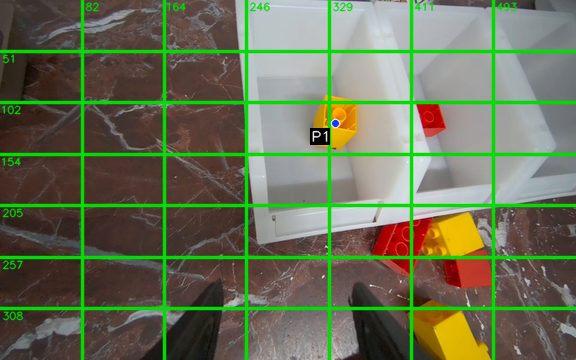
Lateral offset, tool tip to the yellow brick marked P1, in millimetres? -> 46 millimeters right.
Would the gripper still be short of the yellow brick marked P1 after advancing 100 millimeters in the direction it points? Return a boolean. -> True
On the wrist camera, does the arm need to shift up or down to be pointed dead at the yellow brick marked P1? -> Up.
